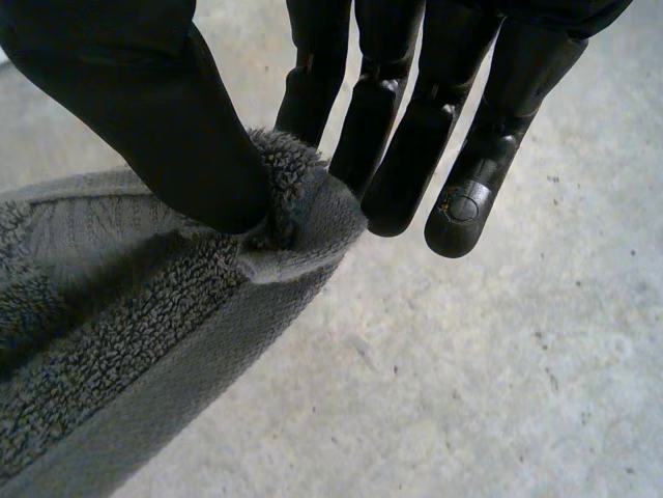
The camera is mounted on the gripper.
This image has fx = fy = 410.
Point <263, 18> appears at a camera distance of 899 mm.
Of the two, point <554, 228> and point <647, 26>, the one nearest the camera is point <554, 228>.
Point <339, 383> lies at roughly 688 mm from the camera.
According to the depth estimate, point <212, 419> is 665 mm from the camera.
